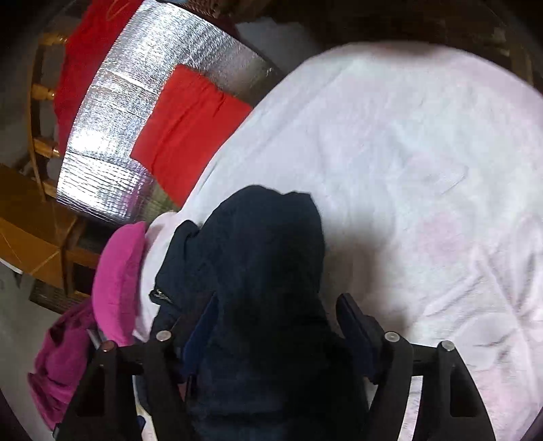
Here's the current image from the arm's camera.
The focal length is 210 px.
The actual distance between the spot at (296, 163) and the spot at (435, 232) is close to 6.9 in.
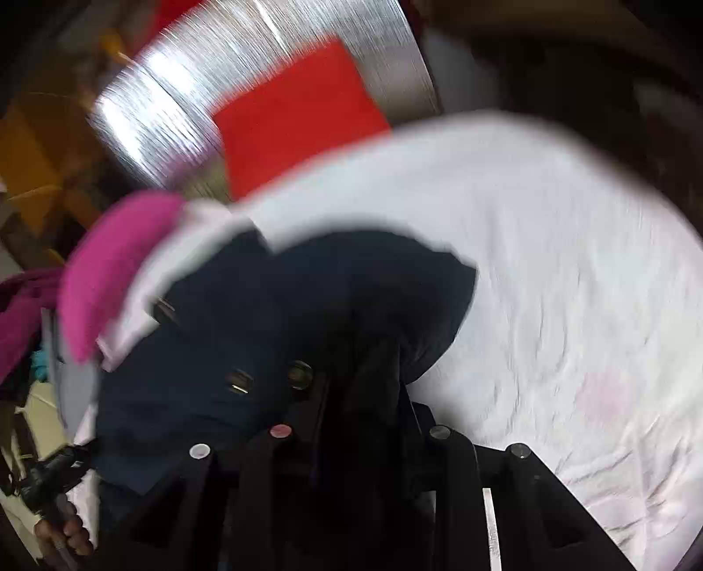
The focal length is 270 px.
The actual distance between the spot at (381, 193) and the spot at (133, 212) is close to 17.0 in.
